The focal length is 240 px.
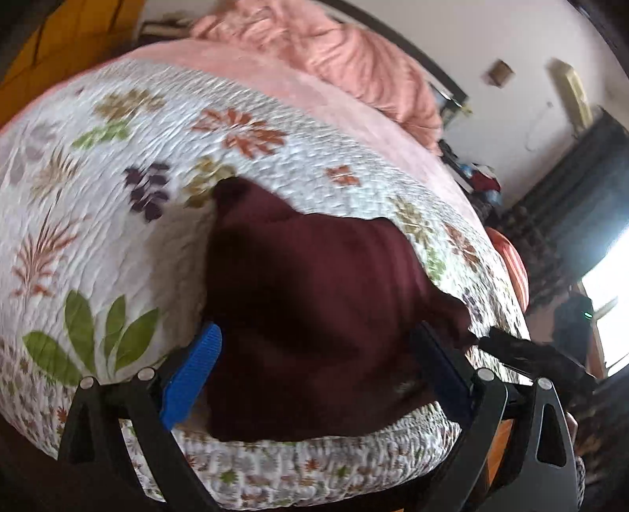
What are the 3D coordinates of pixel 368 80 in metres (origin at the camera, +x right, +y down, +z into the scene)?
(0.289, -0.938, 1.032)

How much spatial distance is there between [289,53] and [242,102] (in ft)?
2.441

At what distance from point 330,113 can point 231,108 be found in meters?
0.389

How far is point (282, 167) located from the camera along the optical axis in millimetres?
343

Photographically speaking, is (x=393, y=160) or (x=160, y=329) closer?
(x=160, y=329)

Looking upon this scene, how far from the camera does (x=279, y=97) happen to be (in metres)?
0.541

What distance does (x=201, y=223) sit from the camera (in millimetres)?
223

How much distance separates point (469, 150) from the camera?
1865 mm

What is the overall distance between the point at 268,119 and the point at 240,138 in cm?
12.1

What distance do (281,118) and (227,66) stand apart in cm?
35.9

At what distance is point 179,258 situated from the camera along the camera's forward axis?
0.192m

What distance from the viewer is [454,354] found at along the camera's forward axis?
80 mm

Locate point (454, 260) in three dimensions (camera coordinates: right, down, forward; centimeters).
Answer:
(33.1, 1.0, 50.7)

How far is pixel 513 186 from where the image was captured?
6.844 ft

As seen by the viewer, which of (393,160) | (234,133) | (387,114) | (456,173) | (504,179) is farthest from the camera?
(504,179)

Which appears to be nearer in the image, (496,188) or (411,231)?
(411,231)

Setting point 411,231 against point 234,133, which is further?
point 411,231

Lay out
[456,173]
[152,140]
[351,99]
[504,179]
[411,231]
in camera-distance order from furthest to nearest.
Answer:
[504,179] > [456,173] > [351,99] > [411,231] > [152,140]

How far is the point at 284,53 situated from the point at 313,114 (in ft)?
2.041

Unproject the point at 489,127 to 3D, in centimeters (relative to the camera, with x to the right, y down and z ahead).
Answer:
(166.5, -123.8, 162.5)

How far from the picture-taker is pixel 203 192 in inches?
9.59

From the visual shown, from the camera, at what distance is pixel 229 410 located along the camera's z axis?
0.131 metres

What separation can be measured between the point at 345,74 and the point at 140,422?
136.2 centimetres
